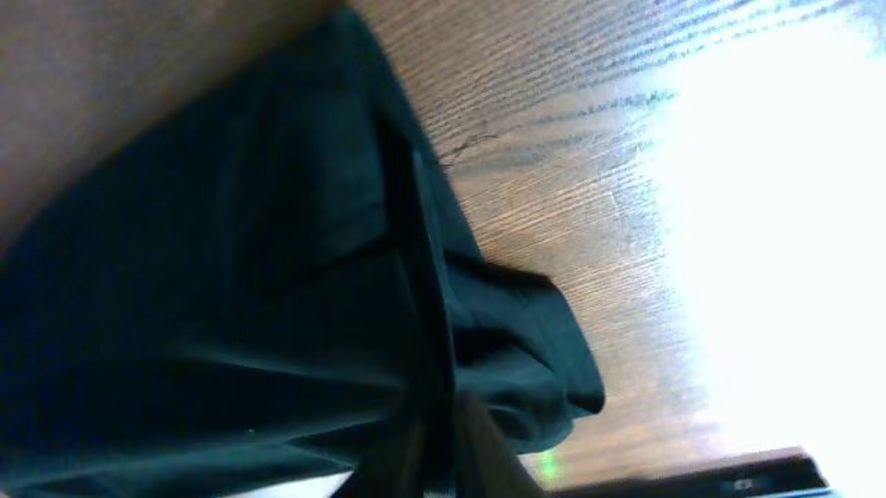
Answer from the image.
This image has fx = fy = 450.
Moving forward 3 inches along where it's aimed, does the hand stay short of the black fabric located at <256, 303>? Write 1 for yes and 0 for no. 1
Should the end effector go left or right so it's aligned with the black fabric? left
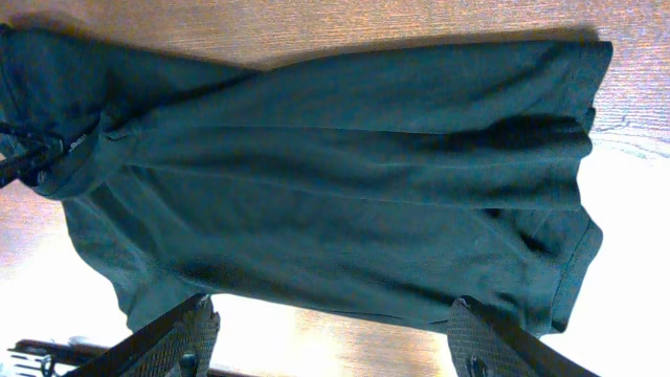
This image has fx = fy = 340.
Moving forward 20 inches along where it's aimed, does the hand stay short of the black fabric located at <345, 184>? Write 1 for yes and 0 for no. 0
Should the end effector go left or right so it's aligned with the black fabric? right
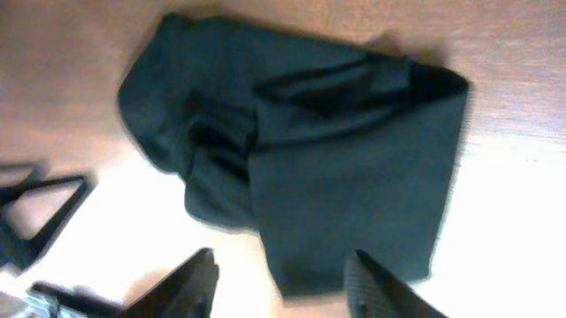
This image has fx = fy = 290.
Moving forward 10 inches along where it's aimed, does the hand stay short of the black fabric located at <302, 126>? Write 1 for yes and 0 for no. 0
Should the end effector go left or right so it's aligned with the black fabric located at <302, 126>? right
